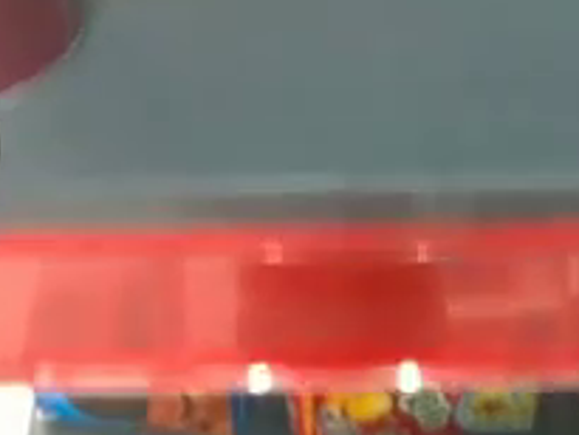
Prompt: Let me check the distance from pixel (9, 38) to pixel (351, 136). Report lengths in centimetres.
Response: about 8.5 cm

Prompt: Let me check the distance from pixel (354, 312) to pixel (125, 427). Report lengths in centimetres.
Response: about 42.7 cm

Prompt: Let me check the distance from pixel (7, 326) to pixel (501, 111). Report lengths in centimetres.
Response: about 12.8 cm

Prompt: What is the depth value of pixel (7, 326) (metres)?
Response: about 0.216 m

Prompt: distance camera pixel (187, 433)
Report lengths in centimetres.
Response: about 60.1 cm

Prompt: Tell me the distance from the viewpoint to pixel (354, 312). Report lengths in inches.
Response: about 8.4 in

